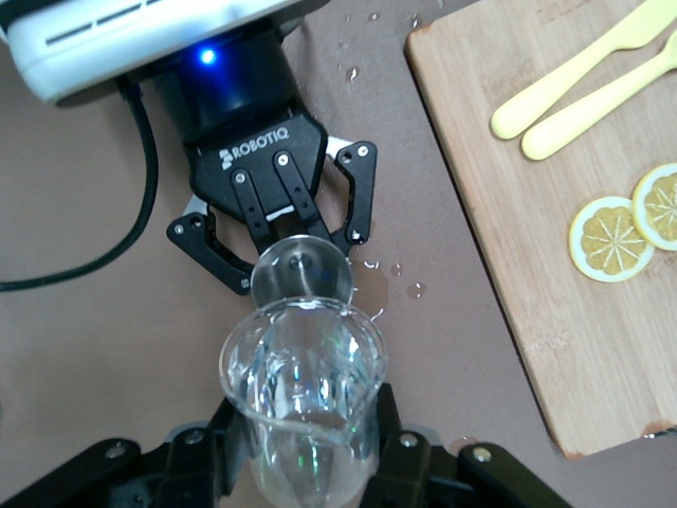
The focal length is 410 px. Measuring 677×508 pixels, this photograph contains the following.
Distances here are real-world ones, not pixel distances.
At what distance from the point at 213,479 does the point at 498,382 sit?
0.893 ft

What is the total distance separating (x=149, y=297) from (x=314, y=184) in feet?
0.65

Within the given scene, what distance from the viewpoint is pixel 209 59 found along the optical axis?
0.16 meters

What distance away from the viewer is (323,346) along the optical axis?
5.87 inches

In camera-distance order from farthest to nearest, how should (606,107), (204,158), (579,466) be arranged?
(579,466) > (606,107) > (204,158)

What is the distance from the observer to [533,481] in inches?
3.87

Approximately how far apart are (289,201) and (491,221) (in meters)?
0.16

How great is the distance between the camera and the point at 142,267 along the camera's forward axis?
0.32m

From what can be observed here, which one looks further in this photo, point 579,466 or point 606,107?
point 579,466

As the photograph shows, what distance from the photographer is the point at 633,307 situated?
0.29 metres

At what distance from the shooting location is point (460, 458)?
0.356ft

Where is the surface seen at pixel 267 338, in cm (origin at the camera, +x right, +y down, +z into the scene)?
(-2.7, 3.0, 14.8)

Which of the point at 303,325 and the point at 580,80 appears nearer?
the point at 303,325

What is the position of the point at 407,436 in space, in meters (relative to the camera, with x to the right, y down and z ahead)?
(0.019, 0.052, 0.117)

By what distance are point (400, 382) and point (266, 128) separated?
22.1 cm

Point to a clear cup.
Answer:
(306,397)

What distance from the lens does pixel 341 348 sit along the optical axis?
150mm

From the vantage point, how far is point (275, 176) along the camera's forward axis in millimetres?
187
